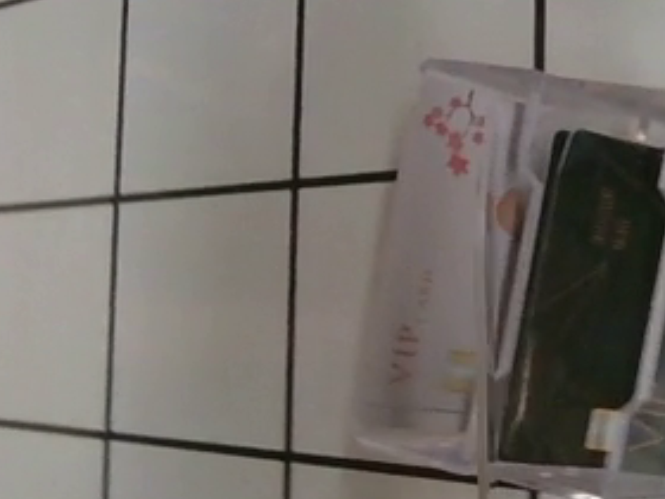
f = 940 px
From the camera, how far is point (654, 226), in mm? 234 mm
Which is at less depth: point (623, 186) or point (260, 174)? Point (623, 186)
Say the depth of point (172, 478). (Unit: mm) 383 mm
Point (554, 276) or point (243, 103): which one is nearer the camera? Point (554, 276)
What distance separates point (654, 226) from point (243, 103), in mm? 189 mm
distance camera point (222, 383)
(Unit: mm) 370 mm
how far apart point (222, 383) and point (623, 186)
(Unit: mm) 192 mm
How far are point (172, 478) and point (554, 276) from each other, in mm? 209 mm
